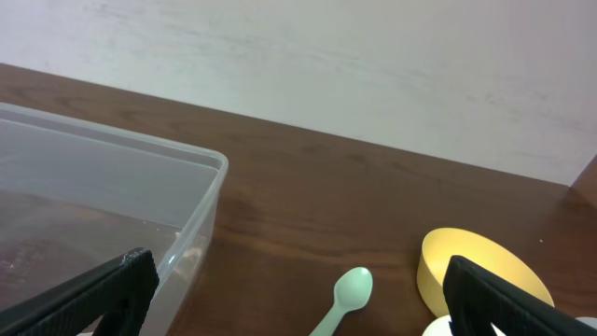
The three-part move needed to put the fingertips on the spoon located at [353, 287] is 0.055 m to the right, 0.160 m down and 0.149 m forward.
Relative to the end effector, the container located at [108, 188] falls on the left.
The remaining forward travel before the fingers are even with the container located at [108, 188] is 0.208 m.
